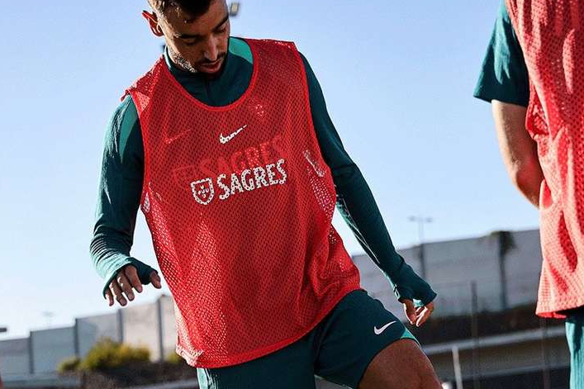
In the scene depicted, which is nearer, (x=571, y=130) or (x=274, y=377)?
(x=571, y=130)

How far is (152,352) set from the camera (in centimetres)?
7259

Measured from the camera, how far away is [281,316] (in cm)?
467

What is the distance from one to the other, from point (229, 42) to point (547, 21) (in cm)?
217

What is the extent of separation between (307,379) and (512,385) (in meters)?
45.5

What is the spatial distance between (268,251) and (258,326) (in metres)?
0.31

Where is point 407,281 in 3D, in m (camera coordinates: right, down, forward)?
(0.49, 0.37, 4.85)

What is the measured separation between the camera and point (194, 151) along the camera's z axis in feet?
15.8

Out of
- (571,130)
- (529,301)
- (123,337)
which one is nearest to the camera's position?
(571,130)

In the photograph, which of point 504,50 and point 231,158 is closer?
point 504,50

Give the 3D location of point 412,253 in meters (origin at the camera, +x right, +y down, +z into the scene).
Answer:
(6.99, 3.40, 66.01)

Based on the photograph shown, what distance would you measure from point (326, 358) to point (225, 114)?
111cm

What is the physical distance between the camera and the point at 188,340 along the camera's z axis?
193 inches

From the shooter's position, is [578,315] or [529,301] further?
[529,301]

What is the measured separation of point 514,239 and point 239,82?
59.2 meters

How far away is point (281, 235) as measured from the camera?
4707 millimetres

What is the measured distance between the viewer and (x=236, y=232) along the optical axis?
4.71 metres

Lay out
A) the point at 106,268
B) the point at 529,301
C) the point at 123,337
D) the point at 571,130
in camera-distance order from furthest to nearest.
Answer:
1. the point at 123,337
2. the point at 529,301
3. the point at 106,268
4. the point at 571,130

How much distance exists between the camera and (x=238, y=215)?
4715mm

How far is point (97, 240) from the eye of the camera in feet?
15.6

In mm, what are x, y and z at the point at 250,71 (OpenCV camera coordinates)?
(-180, -536, 4954)

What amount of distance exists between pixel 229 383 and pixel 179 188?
0.84 meters

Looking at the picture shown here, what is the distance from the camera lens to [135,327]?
74.9 meters
